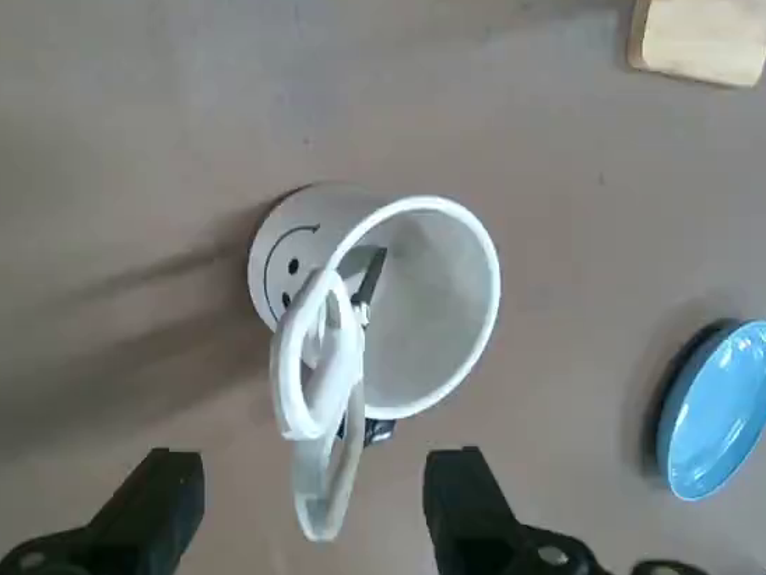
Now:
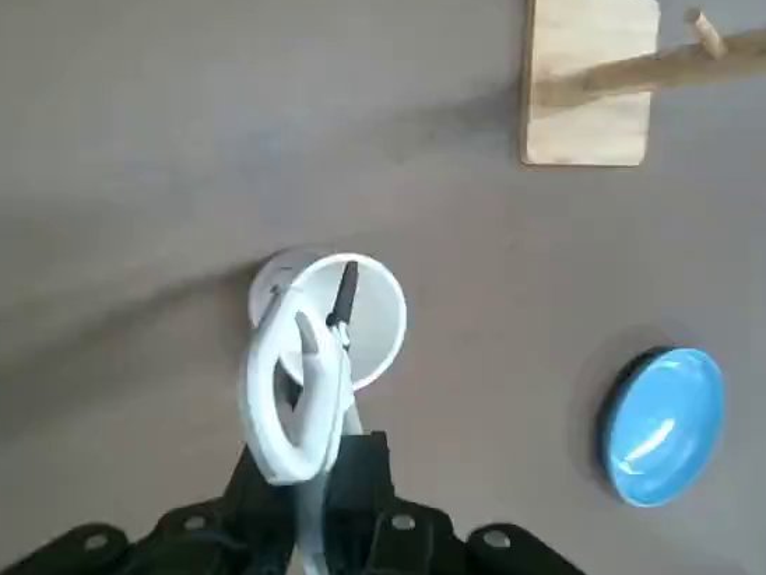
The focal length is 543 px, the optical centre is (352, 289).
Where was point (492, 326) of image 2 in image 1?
[563, 286]
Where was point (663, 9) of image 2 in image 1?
out of view
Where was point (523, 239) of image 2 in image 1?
[613, 173]
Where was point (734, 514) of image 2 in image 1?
[756, 502]
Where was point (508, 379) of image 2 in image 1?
[571, 355]
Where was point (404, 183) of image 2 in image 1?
[484, 73]
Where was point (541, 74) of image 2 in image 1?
out of view
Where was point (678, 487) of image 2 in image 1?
[723, 479]
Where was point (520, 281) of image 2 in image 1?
[602, 229]
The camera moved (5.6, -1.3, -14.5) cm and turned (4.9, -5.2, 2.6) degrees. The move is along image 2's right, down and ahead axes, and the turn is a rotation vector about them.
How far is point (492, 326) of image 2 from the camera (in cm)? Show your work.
Match in image 1: (563, 286)
Lens distortion: small
Without the rotation = (563, 286) rotated by (-4.9, 5.2, -2.6) degrees = (623, 322)
Parallax in x = 623 - 492 = 131 px
Pixels from centre = 623 - 352 = 271 px
Depth = (focal length · move right - pixels from centre · move ahead) / parallax = (543 · 5.6 - 271 · (-14.5)) / 131 = (3040.8 - (-3929.5)) / 131 = 6970.3 / 131 = 53.2 cm
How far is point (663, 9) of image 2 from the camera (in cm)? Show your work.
Match in image 1: out of view, so can't triangulate
Depth ≈ 54.7 cm
